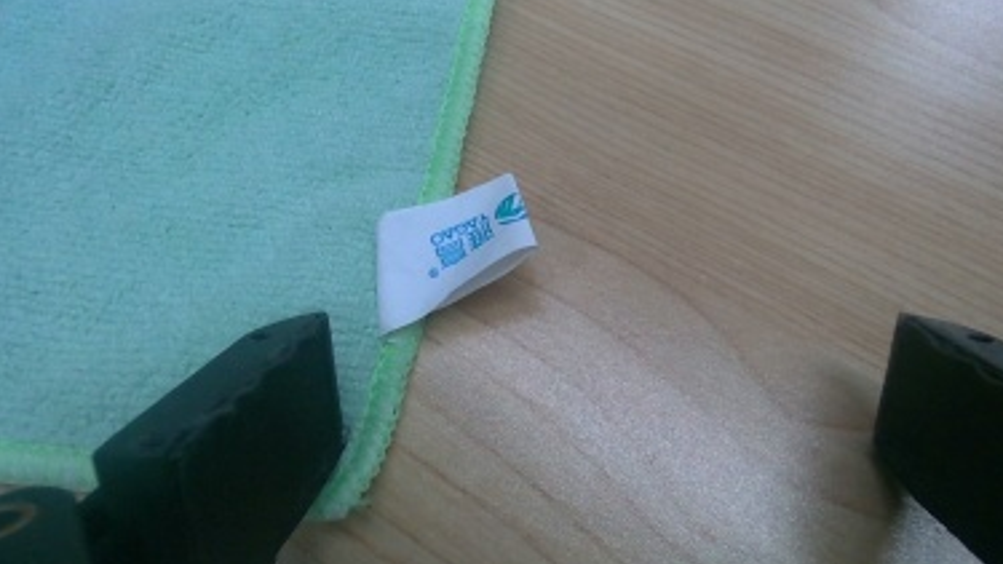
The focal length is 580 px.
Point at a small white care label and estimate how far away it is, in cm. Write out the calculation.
Location: (456, 241)
Edges: (378, 276), (527, 216)
Apparent size = sqrt((527 - 378)^2 + (276 - 216)^2) = 161 px
Real size ≈ 3.0 cm
Depth = focal length * real size / apparent size = 580 * 3.0 / 161 = 10.8 cm
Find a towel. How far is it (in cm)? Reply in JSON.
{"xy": [223, 118], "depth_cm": 12.9}
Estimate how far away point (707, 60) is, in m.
0.135
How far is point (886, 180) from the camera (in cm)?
12.0
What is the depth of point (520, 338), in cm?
10.6
